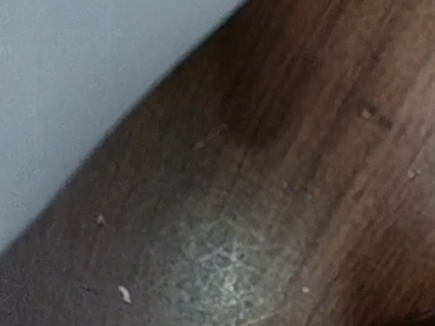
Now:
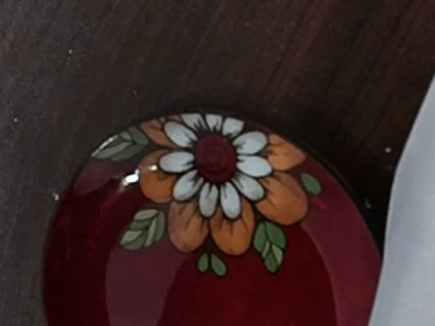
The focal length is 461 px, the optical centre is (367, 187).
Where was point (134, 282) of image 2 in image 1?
out of view
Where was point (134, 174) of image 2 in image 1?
out of view
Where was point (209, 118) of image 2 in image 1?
out of view
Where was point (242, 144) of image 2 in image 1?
out of view
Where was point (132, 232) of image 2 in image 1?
out of view
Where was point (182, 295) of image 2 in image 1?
out of view
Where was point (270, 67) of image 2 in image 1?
out of view
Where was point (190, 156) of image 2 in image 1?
out of view
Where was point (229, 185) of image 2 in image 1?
out of view
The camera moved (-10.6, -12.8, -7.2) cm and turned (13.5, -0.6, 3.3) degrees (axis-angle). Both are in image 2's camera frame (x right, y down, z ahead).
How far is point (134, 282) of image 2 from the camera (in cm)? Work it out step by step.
Same point in image 1: out of view, so can't triangulate
Depth by eye ≈ 17.7 cm
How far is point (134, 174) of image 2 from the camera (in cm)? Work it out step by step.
Same point in image 1: out of view, so can't triangulate
Depth by eye ≈ 17.4 cm
